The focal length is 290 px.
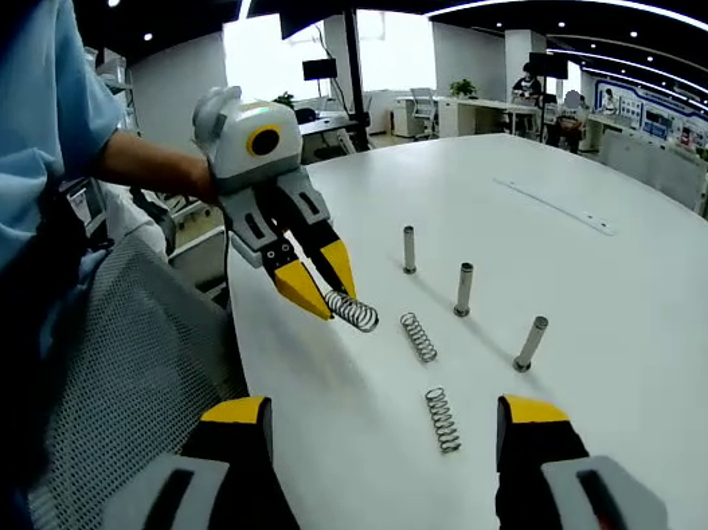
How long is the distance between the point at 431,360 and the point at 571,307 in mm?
176

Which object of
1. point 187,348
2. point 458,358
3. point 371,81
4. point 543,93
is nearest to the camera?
point 458,358

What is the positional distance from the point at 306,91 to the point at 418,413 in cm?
454.5

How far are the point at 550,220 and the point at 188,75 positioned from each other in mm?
4576

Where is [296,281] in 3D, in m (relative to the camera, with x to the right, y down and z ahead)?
(-0.040, 0.011, 0.191)

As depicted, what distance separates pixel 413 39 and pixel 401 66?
601mm

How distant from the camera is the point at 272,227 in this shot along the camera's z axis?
0.214 m

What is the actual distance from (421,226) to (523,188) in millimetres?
290

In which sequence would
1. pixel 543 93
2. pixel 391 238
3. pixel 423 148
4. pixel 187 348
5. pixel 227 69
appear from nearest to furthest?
pixel 187 348
pixel 391 238
pixel 423 148
pixel 543 93
pixel 227 69

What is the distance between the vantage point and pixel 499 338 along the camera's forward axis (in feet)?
0.774

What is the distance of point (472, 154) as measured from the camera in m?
0.754

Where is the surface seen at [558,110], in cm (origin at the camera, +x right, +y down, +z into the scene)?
(276.9, -220.7, 276.0)

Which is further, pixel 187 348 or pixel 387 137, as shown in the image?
pixel 387 137

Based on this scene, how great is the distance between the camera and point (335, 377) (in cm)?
23.2

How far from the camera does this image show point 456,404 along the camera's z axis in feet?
0.632

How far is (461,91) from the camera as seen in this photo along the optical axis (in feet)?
11.142

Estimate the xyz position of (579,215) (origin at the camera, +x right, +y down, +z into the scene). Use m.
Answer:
(0.420, -0.097, 0.404)

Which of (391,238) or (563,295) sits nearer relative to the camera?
(563,295)

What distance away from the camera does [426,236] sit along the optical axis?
1.313 feet

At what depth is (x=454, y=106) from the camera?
124.15 inches

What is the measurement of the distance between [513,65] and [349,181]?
5.455m

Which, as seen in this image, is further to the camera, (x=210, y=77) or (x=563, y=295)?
(x=210, y=77)

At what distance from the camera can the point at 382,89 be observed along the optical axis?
4052mm
